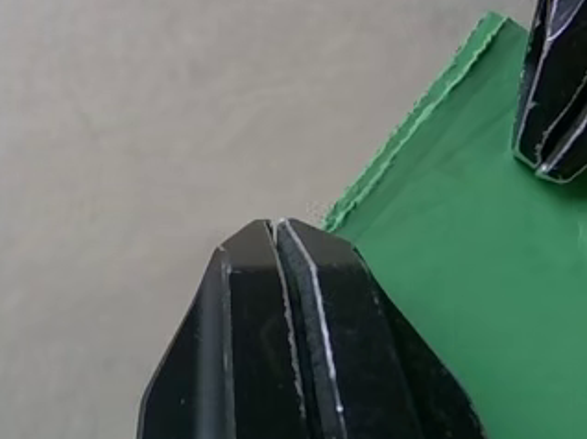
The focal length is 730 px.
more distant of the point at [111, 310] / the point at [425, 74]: the point at [425, 74]
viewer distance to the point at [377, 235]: 4.2 inches
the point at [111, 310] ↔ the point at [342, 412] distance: 1.7 inches
